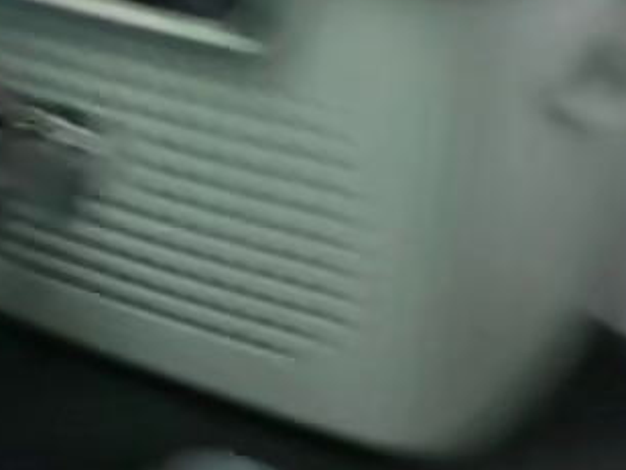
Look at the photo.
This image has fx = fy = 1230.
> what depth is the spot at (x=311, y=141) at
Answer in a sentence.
The camera sees the spot at (x=311, y=141) at a depth of 433 mm.
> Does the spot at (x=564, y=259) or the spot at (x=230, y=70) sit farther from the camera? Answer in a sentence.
Of the spot at (x=564, y=259) and the spot at (x=230, y=70), the more distant from the viewpoint is the spot at (x=564, y=259).
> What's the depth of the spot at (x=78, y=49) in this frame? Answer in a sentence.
Seen from the camera, the spot at (x=78, y=49) lies at a depth of 458 mm.
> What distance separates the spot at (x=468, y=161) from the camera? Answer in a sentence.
The spot at (x=468, y=161) has a depth from the camera of 433 mm.
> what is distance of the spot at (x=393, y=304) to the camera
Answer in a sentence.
The camera sees the spot at (x=393, y=304) at a depth of 454 mm.
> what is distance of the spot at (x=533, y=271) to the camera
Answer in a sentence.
The scene depth at the spot at (x=533, y=271) is 516 mm.
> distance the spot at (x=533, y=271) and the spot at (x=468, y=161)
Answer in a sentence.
A string stretched from the spot at (x=533, y=271) to the spot at (x=468, y=161) would measure 99 mm.
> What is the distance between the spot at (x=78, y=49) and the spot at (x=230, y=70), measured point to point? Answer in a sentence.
The spot at (x=78, y=49) and the spot at (x=230, y=70) sit about 65 mm from each other.
